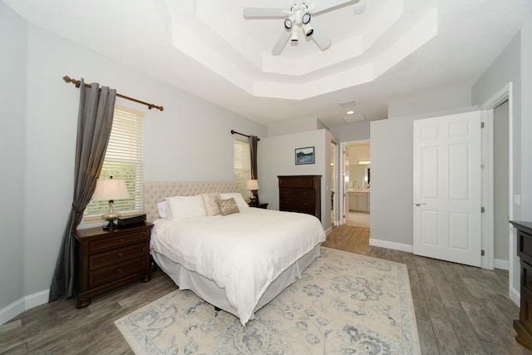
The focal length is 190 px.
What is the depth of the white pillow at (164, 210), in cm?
306.8
